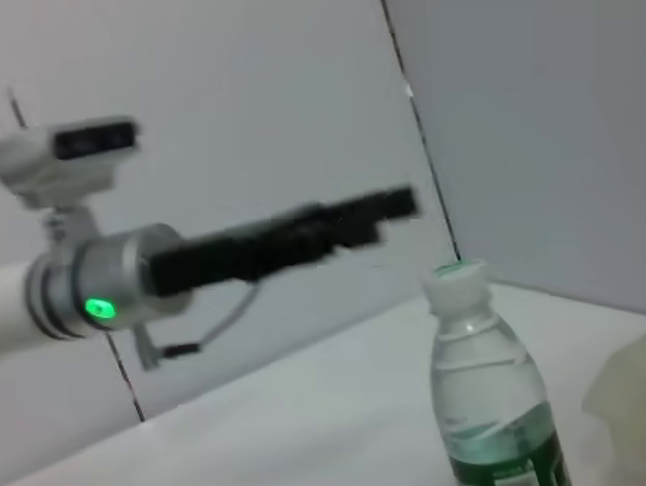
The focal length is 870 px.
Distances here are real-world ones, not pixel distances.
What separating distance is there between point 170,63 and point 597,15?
43.3cm

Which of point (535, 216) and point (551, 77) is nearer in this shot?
point (551, 77)

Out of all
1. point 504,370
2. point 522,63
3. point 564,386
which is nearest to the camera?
point 504,370

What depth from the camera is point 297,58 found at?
37.37 inches

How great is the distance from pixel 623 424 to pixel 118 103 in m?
0.592

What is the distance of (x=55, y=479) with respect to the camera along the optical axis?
2.789 feet

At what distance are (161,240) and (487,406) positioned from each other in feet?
0.718

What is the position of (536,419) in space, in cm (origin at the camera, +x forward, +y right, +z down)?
(44.6, 11.0, 9.1)

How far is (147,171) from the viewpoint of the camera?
912 millimetres

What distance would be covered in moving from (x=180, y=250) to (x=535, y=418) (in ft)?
0.725

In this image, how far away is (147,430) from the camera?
35.33 inches

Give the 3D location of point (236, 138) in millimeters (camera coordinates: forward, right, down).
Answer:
(938, -91, -111)

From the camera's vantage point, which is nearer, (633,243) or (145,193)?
(633,243)

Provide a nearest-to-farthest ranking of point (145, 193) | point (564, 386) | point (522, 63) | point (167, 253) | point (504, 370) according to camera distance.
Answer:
point (504, 370) → point (167, 253) → point (564, 386) → point (522, 63) → point (145, 193)

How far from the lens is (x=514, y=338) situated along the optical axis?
454 mm

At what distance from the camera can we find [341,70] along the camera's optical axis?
0.967 m

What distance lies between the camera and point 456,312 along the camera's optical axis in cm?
44.3

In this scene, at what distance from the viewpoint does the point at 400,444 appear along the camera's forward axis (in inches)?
26.88

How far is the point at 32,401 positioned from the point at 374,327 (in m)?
0.361

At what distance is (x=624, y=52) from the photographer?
2.199ft

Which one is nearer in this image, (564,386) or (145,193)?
(564,386)

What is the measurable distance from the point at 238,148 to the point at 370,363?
0.268 meters

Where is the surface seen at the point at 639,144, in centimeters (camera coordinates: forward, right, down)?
(69.3, 25.3, -7.9)
